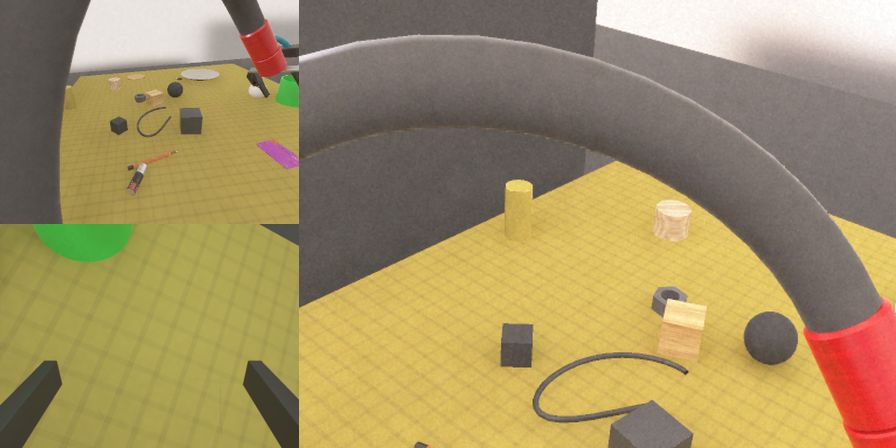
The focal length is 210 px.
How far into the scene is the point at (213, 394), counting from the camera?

18.2 centimeters

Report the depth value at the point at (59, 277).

17.1 centimeters

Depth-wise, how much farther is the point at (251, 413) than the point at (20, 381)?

3.5 centimeters

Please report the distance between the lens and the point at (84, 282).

17.5 centimeters

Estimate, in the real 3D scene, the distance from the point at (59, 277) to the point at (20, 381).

8.6 centimeters

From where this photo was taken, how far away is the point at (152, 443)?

16.3 centimeters

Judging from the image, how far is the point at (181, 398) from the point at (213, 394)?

3.0 centimeters

